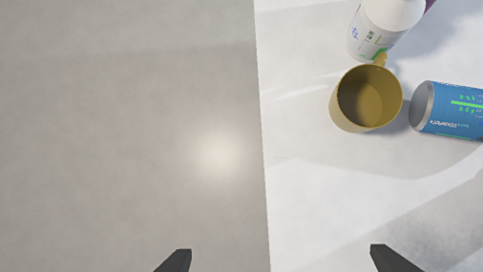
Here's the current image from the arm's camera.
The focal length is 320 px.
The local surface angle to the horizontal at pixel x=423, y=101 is 89°.
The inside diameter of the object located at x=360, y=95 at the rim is 7.5 cm.
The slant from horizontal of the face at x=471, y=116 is 20°.
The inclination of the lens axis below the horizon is 81°.
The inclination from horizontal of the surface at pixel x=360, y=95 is 0°.
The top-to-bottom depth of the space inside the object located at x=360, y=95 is 6.9 cm.
